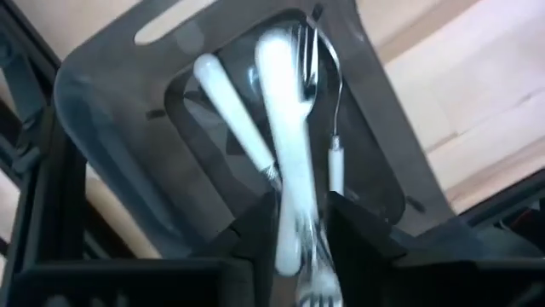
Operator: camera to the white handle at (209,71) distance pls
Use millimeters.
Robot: 181 mm
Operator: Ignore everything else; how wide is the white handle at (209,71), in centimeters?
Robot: 1.6 cm
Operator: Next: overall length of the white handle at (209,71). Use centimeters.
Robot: 8.8 cm
